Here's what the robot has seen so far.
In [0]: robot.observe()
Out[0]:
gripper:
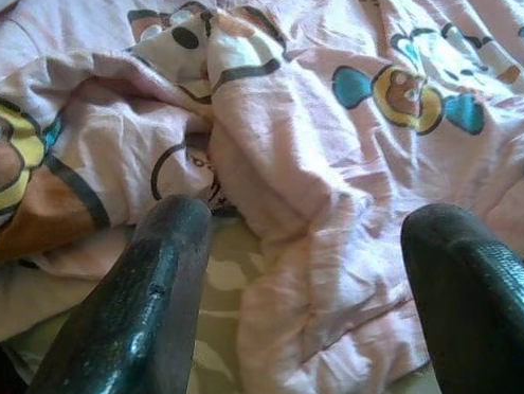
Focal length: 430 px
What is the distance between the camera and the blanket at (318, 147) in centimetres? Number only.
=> 32.3
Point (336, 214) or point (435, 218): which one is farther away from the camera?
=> point (336, 214)
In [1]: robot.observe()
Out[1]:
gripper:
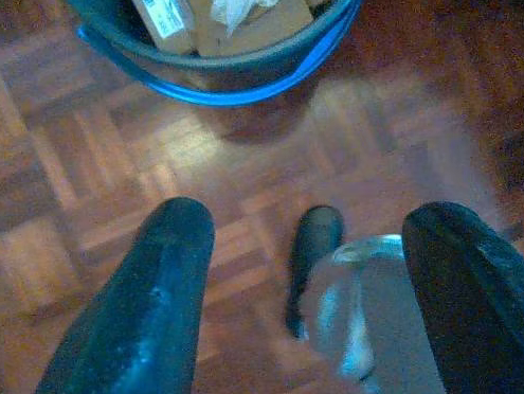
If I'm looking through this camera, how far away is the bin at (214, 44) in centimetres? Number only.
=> 45.8
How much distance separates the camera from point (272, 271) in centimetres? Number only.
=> 63.9
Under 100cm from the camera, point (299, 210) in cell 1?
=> Yep
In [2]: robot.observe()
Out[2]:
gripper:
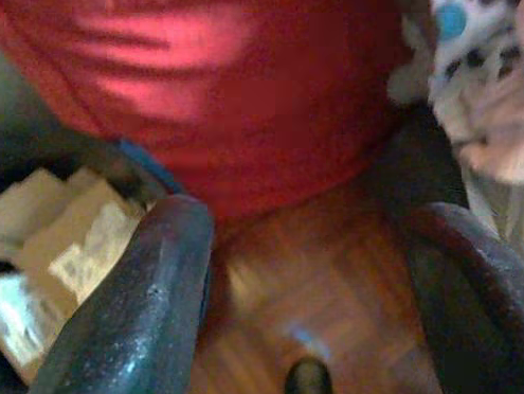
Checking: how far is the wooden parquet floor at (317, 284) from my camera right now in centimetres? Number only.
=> 66.1
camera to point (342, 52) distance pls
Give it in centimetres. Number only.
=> 40.6
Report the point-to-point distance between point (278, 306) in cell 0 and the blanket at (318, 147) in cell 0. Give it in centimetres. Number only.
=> 12.3
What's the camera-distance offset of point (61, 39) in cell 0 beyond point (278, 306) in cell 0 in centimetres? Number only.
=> 9.1
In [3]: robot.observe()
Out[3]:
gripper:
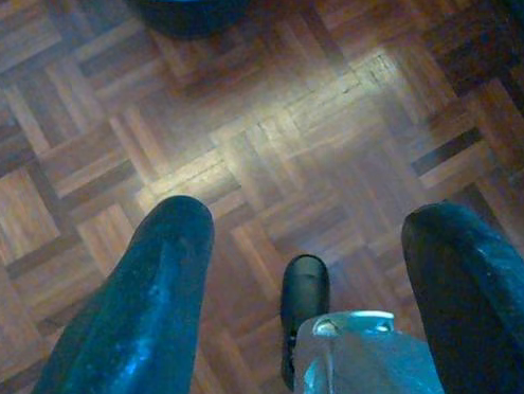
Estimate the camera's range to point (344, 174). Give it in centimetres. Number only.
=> 65.6
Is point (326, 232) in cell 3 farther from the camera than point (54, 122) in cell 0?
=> Yep
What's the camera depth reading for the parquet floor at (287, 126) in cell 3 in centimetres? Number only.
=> 66.6
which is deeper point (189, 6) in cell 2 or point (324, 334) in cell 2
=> point (324, 334) in cell 2
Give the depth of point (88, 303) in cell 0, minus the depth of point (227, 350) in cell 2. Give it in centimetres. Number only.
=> -57.2
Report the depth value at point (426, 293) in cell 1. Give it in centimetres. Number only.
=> 9.3
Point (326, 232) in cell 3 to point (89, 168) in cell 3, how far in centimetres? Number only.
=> 38.0
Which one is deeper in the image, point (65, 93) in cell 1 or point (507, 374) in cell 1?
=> point (65, 93) in cell 1
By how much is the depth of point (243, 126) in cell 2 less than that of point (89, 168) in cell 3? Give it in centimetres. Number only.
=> 23.1
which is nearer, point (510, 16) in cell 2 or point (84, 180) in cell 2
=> point (510, 16) in cell 2
